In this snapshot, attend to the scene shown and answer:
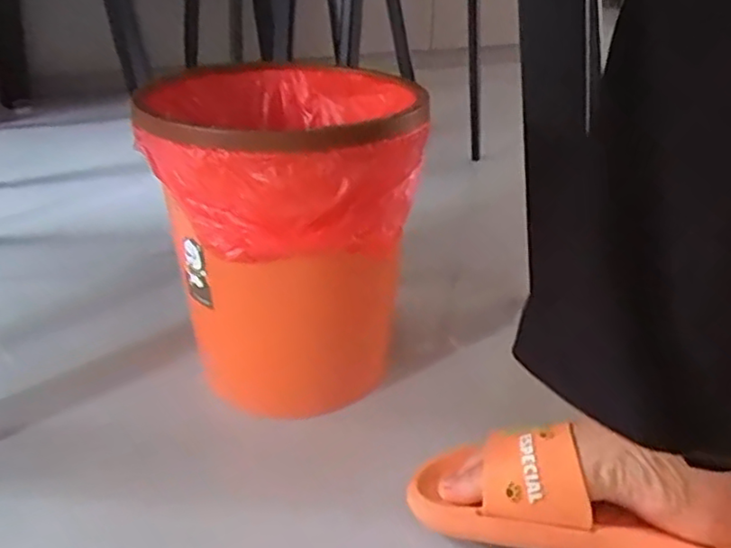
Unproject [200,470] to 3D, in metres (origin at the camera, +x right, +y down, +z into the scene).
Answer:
(-0.138, 0.165, 0.561)

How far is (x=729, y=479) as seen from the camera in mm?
456

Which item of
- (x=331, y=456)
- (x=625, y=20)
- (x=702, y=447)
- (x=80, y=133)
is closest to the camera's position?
(x=625, y=20)

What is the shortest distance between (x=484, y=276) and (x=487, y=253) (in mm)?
37

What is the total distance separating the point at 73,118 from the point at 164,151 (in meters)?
1.168

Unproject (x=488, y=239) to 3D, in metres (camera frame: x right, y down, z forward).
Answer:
(0.198, -0.056, 1.073)

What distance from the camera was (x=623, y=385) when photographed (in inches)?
16.42

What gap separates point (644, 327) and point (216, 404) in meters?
0.397

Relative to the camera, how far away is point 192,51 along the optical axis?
3.463 ft

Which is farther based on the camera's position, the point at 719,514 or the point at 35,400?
the point at 35,400

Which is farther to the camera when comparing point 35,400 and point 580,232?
point 35,400

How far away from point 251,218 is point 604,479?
0.314 metres

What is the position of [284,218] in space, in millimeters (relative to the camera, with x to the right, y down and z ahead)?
(-60, -41, 498)

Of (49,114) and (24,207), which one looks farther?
(49,114)

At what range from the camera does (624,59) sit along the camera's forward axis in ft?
1.271

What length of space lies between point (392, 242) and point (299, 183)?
0.343 ft

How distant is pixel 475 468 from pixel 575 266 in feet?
0.585

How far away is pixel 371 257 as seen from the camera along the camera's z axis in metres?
0.540

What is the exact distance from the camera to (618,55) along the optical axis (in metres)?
0.391

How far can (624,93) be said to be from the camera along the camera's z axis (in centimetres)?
38.6

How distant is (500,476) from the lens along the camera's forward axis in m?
0.481

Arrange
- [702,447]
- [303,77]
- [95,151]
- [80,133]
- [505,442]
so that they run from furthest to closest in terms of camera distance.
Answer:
[80,133] → [95,151] → [303,77] → [505,442] → [702,447]

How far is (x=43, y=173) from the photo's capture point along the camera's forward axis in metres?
1.155
